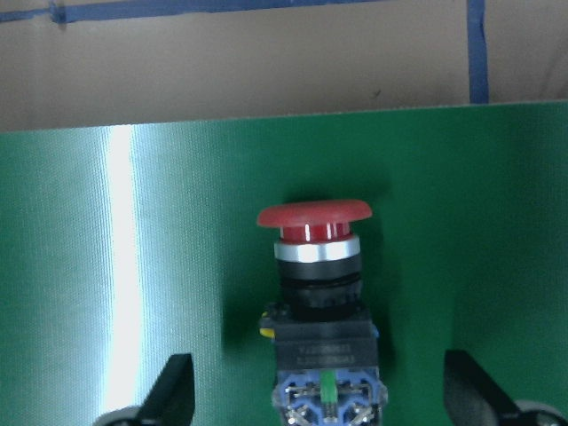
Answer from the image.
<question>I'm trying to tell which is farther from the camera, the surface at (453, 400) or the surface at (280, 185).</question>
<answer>the surface at (280, 185)</answer>
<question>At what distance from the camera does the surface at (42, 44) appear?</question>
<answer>24.1 centimetres</answer>
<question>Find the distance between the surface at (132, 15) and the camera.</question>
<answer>23.8 centimetres</answer>
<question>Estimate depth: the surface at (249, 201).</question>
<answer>16.3 centimetres</answer>
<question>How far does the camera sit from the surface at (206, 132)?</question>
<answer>16.3 centimetres</answer>
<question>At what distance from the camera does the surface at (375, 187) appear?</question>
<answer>16.0 centimetres</answer>
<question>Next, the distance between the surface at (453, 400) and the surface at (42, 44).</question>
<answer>27.6 centimetres</answer>
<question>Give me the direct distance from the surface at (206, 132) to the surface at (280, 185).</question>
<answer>3.6 centimetres</answer>
